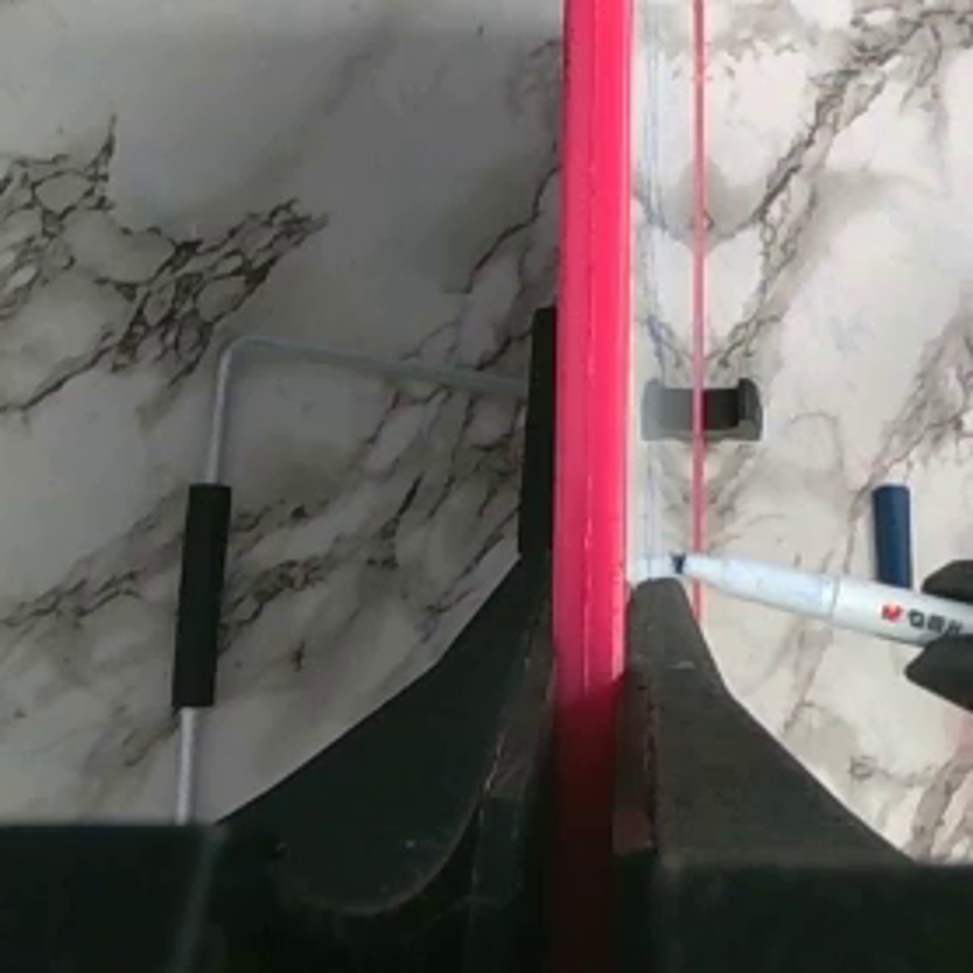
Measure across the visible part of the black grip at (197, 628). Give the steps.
Physical size ≈ 5.4 cm
Edge pixels: (190, 710), (211, 483)
Size in the image = √((211 - 190)² + (710 - 483)²) = 228 px
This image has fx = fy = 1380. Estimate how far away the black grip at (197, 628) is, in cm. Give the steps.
Distance = focal length · physical size / size in the image = 1380 · 5.4 / 228 = 32.7 cm
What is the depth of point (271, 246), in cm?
35.2
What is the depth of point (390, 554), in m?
0.367
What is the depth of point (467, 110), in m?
0.396
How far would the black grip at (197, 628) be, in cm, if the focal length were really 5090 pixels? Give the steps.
Distance = focal length · physical size / size in the image = 5090 · 5.4 / 228 = 120.6 cm
